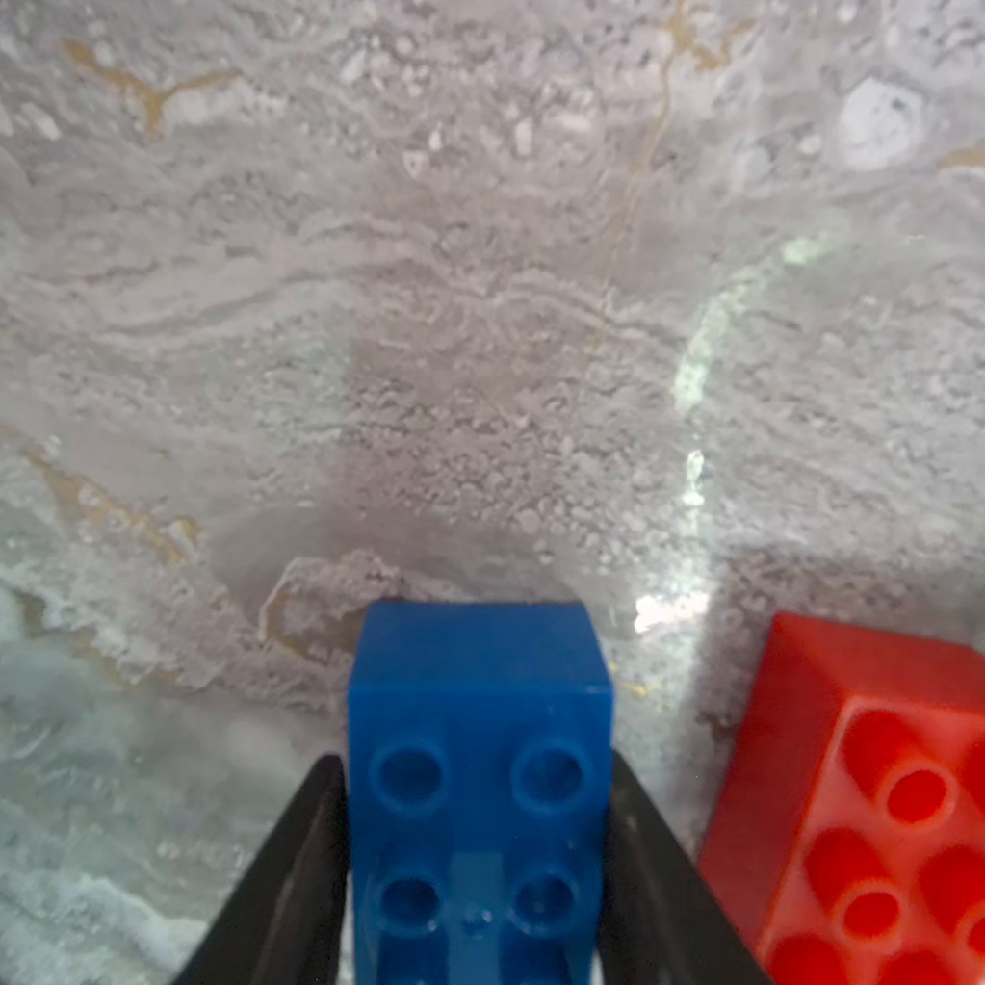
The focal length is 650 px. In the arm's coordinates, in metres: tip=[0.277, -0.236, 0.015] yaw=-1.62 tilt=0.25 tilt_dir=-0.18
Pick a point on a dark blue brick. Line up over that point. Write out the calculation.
Dark blue brick: at (479, 707)
Going straight down, the gripper lands at: (471, 781)
Gap right in the image: about 0.000 m
Gap up in the image: about 0.022 m
Image right, in the arm's axes = (cos(yaw), sin(yaw)) = (cos(-1.62), sin(-1.62)) = (-0.049, -0.999)
Image up, in the arm's axes = (-sin(yaw), cos(yaw)) = (0.999, -0.049)
Move = gap right * image right + gap up * image up = 0.000 * (-0.049, -0.999) + 0.022 * (0.999, -0.049) = (0.022, -0.001) m
Goal = tip + move = (0.277, -0.236) + (0.022, -0.001) = (0.299, -0.237) m
Distance to move = sqrt(0.022^2 + (-0.001)^2) = 0.022 m
Lined up to begin with (within 0.02 m)? 0.022 >= 0.02, so no
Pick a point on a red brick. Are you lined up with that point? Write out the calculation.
Red brick: at (894, 806)
Going straight down, the gripper lands at: (471, 781)
Gap right in the image: about 0.051 m
Gap up in the image: about 0.009 m (measured in the arm's xy plane; from this camera angle, the point appears below the landing spot)
Image right, in the arm's axes = (cos(yaw), sin(yaw)) = (cos(-1.62), sin(-1.62)) = (-0.049, -0.999)
Image up, in the arm's axes = (-sin(yaw), cos(yaw)) = (0.999, -0.049)
Move = gap right * image right + gap up * image up = 0.051 * (-0.049, -0.999) + 0.009 * (0.999, -0.049) = (0.006, -0.051) m
Goal = tip + move = (0.277, -0.236) + (0.006, -0.051) = (0.283, -0.287) m
Distance to move = sqrt(0.006^2 + (-0.051)^2) = 0.051 m
Lined up (within 0.02 m)? 0.051 >= 0.02, so no
